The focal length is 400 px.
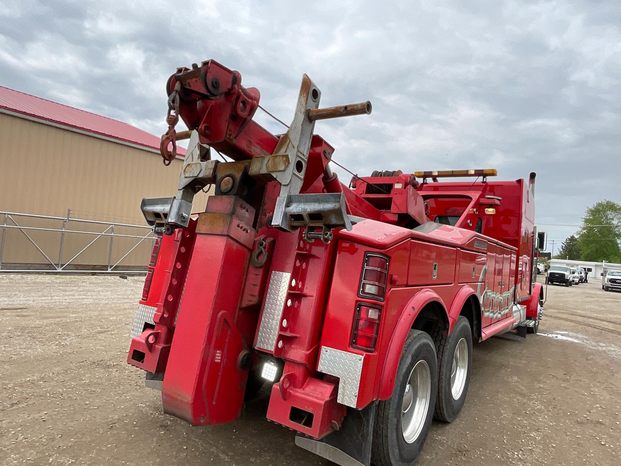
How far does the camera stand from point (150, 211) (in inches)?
126

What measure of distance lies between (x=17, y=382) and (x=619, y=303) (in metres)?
22.1

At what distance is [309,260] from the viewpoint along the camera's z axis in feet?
8.27

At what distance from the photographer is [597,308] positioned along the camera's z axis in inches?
600

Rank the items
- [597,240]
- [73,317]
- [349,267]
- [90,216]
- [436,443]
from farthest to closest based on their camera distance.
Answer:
[597,240] → [90,216] → [73,317] → [436,443] → [349,267]

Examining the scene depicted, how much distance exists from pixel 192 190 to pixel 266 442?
2.03 metres

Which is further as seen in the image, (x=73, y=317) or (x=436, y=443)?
(x=73, y=317)

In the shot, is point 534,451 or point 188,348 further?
point 534,451

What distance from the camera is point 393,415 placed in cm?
254

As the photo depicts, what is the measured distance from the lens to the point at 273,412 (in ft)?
7.68

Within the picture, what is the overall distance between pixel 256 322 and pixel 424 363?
132cm

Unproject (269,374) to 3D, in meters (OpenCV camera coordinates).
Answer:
(-0.27, 0.92, 2.58)

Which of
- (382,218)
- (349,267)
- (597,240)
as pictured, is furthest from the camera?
(597,240)

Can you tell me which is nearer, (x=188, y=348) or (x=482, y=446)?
(x=188, y=348)

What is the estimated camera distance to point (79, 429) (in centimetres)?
301

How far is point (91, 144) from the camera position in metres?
14.9

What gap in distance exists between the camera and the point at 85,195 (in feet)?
48.5

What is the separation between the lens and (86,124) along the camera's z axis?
15.5 metres

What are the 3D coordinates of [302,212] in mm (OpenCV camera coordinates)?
(-45, -124, 2363)

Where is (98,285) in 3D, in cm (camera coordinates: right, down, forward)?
(-613, 151, 1146)

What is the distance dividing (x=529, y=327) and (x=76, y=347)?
812 cm

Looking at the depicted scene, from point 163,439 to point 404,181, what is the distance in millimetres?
3180

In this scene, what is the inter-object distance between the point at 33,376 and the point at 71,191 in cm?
1236
